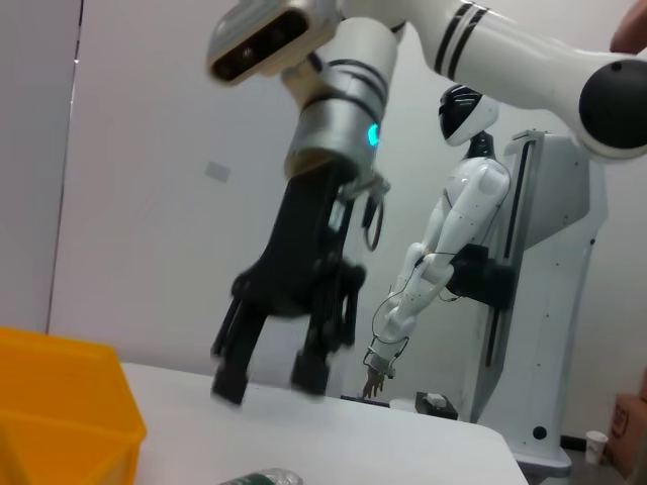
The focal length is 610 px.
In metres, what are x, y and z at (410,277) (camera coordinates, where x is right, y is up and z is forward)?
(0.302, -0.103, 1.980)

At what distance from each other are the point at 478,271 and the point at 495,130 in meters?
0.85

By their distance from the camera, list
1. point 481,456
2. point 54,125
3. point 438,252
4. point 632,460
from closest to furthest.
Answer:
point 481,456
point 54,125
point 438,252
point 632,460

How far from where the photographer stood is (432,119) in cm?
259.5

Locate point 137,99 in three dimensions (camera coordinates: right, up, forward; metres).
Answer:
(-0.234, 0.191, 0.811)

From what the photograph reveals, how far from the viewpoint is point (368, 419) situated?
72.1 cm

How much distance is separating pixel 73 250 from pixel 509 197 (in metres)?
1.56

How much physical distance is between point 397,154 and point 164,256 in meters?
1.92

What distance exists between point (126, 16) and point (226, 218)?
28.9 cm

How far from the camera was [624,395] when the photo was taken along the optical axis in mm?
2744

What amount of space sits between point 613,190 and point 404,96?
97.6cm

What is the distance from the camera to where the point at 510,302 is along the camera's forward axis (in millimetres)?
2002

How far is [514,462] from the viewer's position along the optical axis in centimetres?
66.3

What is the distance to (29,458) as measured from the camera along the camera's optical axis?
0.46 m

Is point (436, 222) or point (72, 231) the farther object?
point (436, 222)

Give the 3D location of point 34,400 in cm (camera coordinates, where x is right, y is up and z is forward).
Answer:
(-21.0, -11.6, 46.2)

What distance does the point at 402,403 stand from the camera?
2.35 metres

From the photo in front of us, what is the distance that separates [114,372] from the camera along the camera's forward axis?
18.01 inches

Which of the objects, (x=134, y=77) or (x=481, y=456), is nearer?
(x=481, y=456)

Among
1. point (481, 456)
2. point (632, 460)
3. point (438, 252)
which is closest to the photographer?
point (481, 456)

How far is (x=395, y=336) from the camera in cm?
197.8

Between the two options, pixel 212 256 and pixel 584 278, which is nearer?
pixel 212 256

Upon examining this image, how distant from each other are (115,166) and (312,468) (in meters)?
0.47
